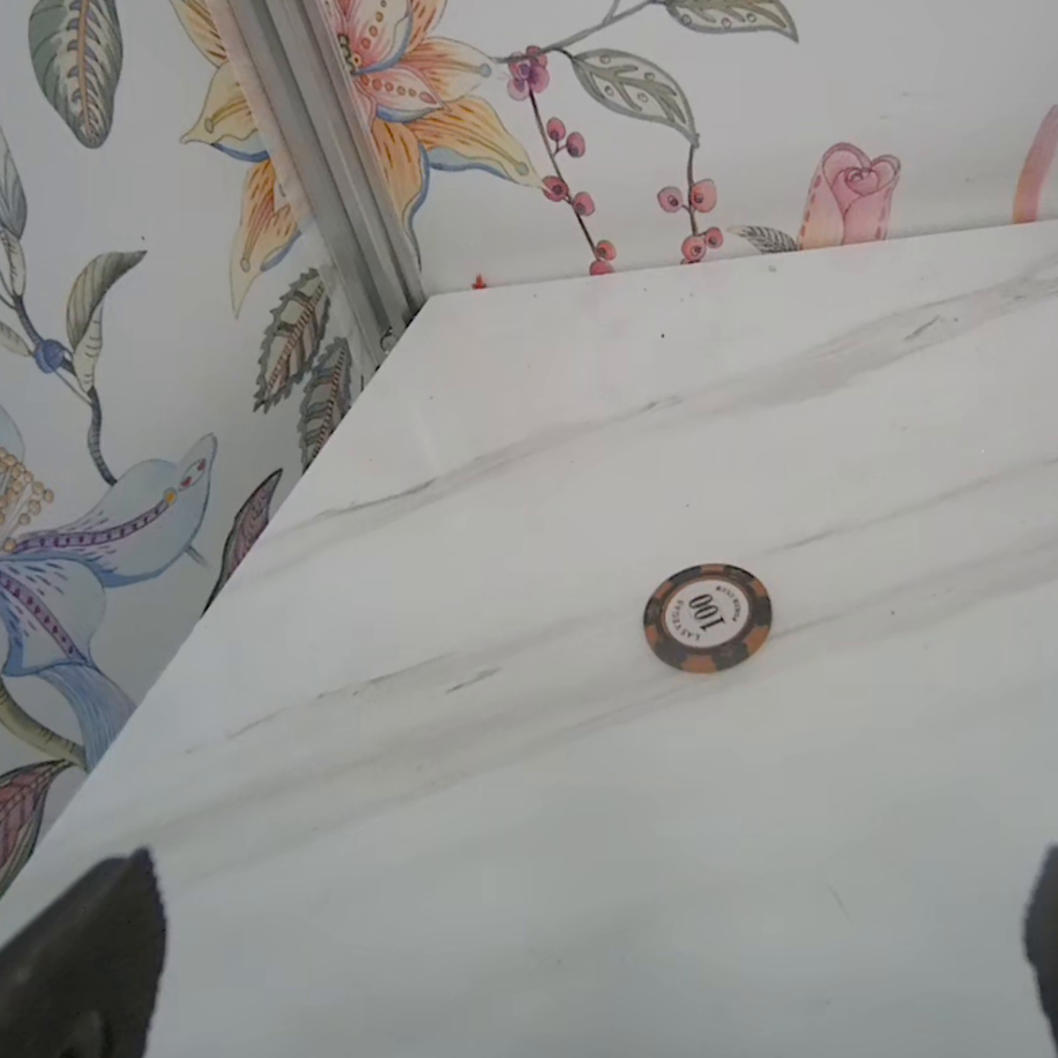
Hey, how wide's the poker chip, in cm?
4.0 centimetres
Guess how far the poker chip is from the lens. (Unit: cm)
28.5 centimetres
